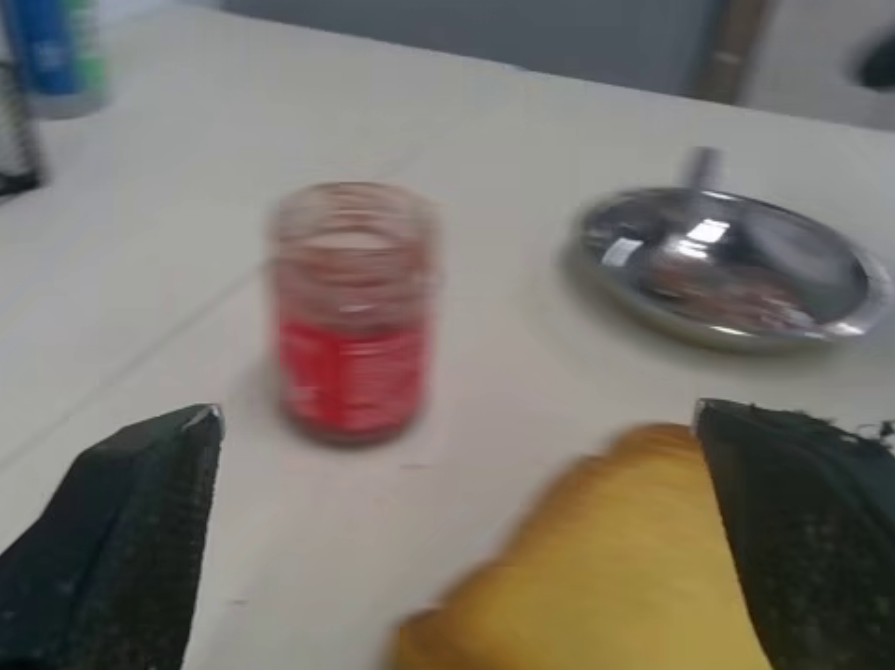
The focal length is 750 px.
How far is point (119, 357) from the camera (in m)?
0.299
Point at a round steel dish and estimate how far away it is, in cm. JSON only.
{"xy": [727, 271], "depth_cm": 36.4}
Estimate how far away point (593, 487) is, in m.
0.223
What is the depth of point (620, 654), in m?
0.180
